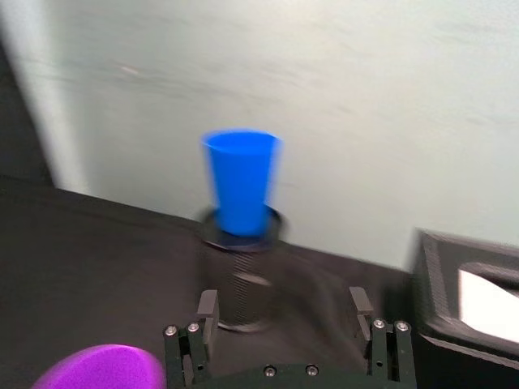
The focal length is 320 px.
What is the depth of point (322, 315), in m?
0.324
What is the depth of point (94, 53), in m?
0.780
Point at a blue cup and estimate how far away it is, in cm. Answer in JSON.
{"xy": [242, 154], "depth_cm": 24.1}
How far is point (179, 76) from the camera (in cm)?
72.5
